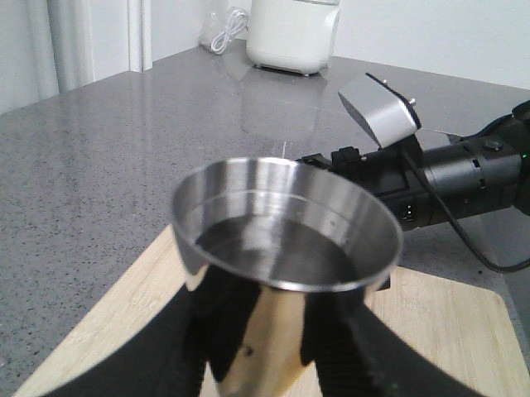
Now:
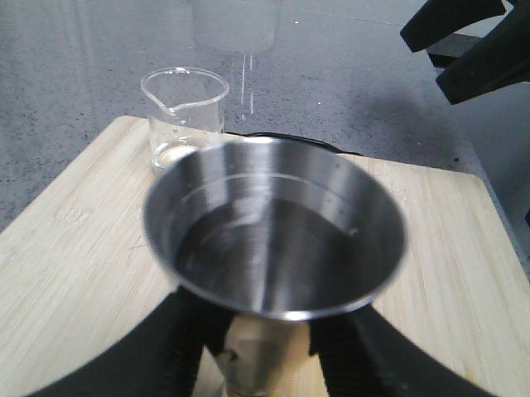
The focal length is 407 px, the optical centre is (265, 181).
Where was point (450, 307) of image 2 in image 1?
out of view
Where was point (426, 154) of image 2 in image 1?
[452, 264]
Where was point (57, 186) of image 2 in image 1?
[132, 274]
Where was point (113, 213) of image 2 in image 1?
hidden
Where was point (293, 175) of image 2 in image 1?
moved
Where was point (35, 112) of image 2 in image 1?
[112, 200]
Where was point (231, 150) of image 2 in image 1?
moved
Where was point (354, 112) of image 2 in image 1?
hidden
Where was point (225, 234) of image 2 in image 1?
moved
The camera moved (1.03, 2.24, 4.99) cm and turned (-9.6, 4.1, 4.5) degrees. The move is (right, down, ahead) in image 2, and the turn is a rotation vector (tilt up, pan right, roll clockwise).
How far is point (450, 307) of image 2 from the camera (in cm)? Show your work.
Match in image 1: out of view, so can't triangulate
Depth ≈ 20.2 cm
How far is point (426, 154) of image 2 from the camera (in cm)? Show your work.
Match in image 1: (452, 264)
Lens distortion: small
With the camera's turn undone = (452, 264) rotated by (9.6, -4.1, -4.5) degrees = (418, 180)
Shift in y = 180 - 154 = 26 px
Pixels from centre = 180 - 181 = -1 px
Depth = (focal length · move down - pixels from centre · move ahead) / shift = (407 · 2.24 - (-1) · 4.99) / 26 = (911.68 - (-4.99)) / 26 = 916.67 / 26 = 35.3 cm
